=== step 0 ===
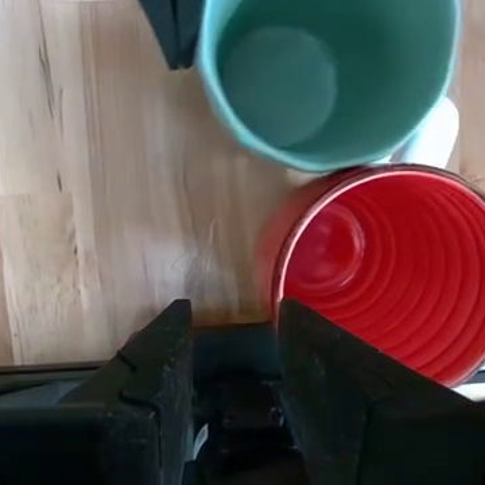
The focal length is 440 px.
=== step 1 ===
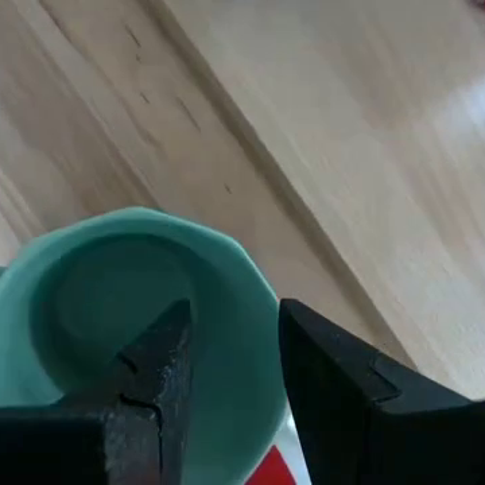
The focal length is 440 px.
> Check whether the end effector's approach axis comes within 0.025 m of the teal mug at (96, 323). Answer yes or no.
No
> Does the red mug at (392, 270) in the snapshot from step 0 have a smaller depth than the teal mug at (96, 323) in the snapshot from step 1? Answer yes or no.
No
